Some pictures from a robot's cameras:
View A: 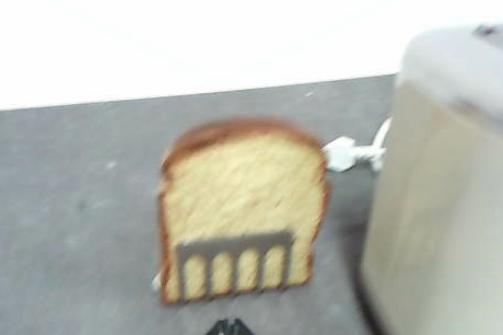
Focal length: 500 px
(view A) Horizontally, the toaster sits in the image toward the right.
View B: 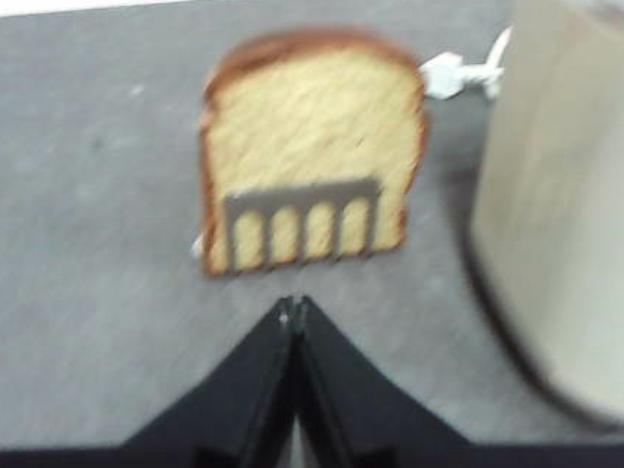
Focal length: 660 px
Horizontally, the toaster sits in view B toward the right.
